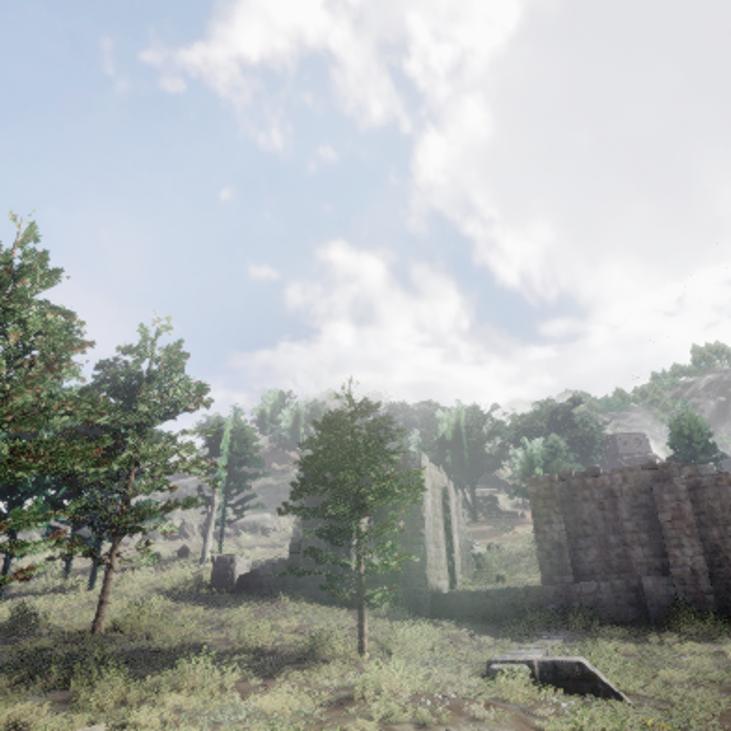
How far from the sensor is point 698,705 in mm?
14940

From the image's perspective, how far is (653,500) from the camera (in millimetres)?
24755

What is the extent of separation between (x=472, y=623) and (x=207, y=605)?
10963mm

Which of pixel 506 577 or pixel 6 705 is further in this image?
pixel 506 577

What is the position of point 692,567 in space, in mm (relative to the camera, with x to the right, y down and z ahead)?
(12642, 7664, 23262)

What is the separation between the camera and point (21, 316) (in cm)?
1531

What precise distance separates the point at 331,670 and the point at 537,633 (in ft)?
32.8

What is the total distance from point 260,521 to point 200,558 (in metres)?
28.9

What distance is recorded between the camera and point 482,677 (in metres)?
16.8

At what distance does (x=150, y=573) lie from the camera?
116 ft

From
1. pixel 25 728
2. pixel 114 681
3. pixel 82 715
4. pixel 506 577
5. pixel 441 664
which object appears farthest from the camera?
pixel 506 577

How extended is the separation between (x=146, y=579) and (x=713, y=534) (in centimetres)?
2784

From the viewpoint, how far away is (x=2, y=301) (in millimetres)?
13583

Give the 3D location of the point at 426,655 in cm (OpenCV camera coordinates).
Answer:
(190, 849, 1881)

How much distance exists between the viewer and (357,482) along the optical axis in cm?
1940

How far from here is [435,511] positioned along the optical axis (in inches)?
1216

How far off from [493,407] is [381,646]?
4970cm

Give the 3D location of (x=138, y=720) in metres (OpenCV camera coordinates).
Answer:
(-4.19, 6.58, 12.39)

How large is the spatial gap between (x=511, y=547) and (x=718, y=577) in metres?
21.3

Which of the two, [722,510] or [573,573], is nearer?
[722,510]

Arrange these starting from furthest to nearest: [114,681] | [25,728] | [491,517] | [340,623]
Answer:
[491,517], [340,623], [114,681], [25,728]

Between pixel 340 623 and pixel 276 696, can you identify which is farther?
pixel 340 623

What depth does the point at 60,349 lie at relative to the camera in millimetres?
14445
